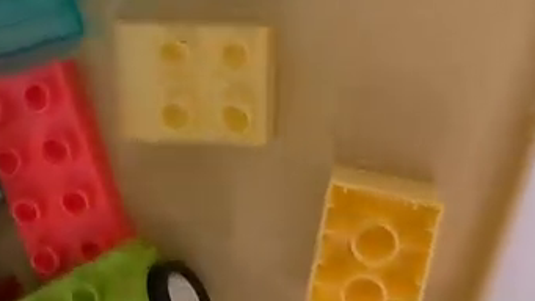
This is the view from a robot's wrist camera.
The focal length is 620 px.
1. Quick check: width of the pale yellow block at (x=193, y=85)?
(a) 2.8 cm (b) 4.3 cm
(b)
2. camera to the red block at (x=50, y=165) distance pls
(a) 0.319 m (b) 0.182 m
(b)
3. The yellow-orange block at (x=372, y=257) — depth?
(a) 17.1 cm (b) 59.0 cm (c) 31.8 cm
(a)
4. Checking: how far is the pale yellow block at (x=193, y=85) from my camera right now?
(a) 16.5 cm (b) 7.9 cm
(a)
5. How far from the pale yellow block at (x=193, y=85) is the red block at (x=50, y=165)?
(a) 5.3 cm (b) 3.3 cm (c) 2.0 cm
(a)
